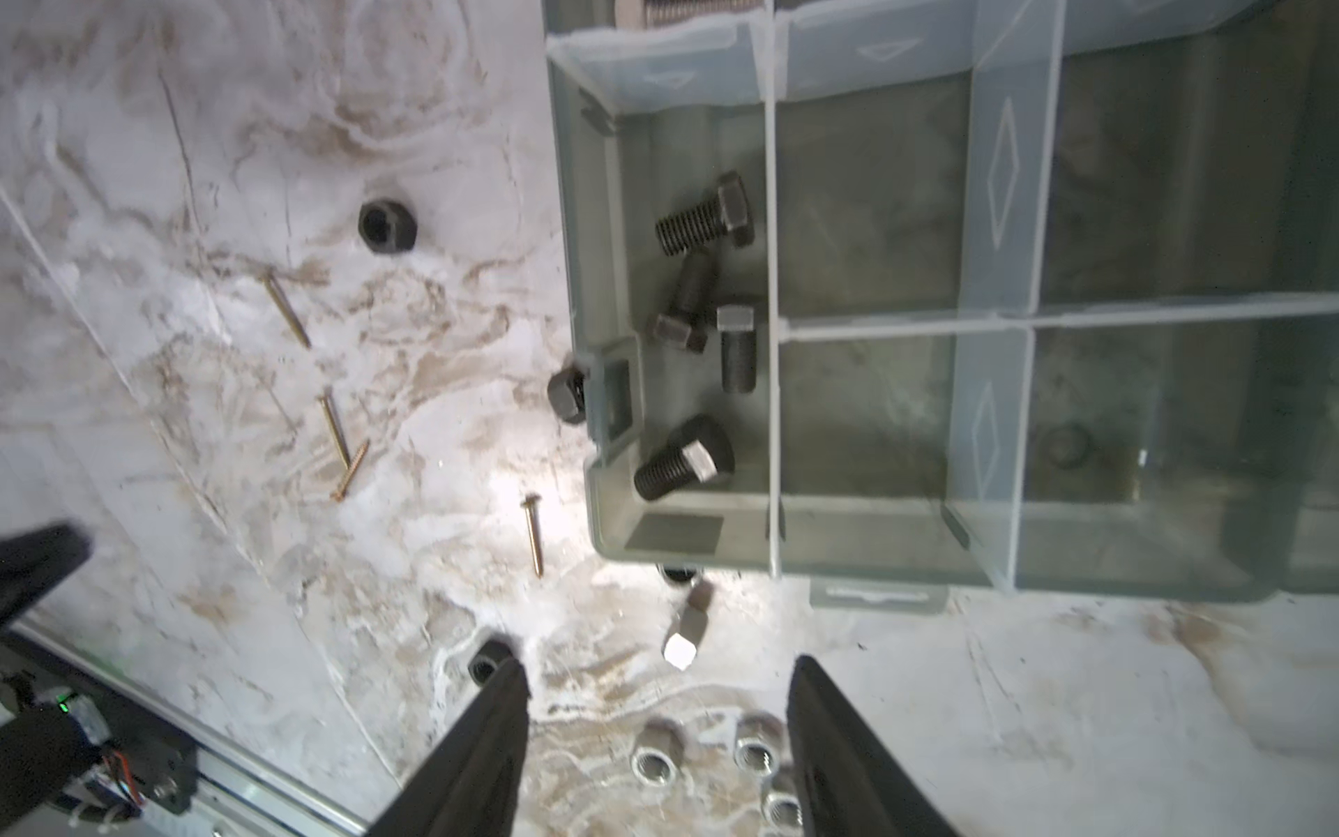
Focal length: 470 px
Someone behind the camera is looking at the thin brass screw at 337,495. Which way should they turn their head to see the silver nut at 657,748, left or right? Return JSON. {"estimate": "right"}
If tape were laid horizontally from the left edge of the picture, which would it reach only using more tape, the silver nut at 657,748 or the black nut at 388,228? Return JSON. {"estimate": "the silver nut"}
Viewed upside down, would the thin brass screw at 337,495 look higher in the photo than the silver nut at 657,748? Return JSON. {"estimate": "no"}
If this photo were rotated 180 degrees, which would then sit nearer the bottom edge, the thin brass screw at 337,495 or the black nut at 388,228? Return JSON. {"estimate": "the black nut"}
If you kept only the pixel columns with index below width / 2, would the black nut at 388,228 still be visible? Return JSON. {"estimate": "yes"}
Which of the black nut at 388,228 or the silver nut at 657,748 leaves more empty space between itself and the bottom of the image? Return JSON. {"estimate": "the black nut"}
